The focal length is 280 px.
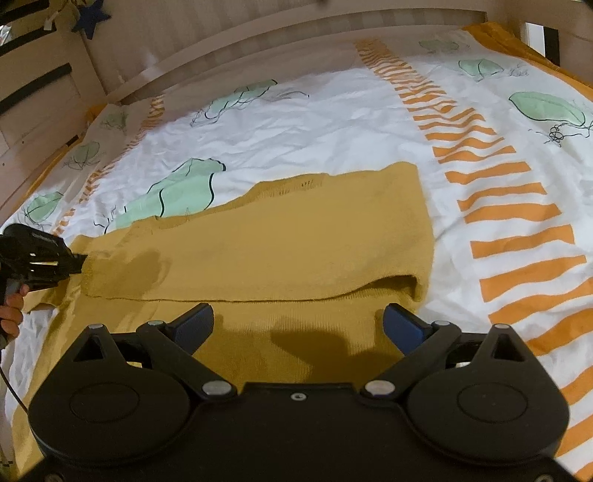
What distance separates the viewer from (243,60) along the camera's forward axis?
0.90 meters

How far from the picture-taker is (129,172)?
22.06 inches

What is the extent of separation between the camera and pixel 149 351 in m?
0.07

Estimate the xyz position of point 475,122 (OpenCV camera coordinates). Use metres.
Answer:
(0.217, -0.150, 0.269)

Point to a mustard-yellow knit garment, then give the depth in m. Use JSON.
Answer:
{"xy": [281, 244], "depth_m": 0.211}

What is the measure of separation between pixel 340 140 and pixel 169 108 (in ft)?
2.94

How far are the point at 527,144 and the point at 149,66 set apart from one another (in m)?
1.39

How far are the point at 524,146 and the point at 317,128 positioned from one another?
0.28 metres

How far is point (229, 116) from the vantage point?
568mm

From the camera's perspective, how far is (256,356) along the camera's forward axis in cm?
15.4

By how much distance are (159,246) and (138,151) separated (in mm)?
553

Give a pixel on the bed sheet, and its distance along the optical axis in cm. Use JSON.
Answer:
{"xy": [333, 122], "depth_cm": 37.1}

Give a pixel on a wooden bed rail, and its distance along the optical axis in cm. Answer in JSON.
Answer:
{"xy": [257, 27], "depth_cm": 80.1}

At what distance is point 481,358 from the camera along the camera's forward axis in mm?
61

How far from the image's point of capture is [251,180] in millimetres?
307

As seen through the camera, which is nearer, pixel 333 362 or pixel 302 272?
pixel 333 362

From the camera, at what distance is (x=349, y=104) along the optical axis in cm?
40.5

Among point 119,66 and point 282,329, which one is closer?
point 282,329

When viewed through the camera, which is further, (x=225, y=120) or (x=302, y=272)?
(x=225, y=120)

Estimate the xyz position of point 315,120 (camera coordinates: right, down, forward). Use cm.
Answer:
(2.4, -19.0, 39.7)
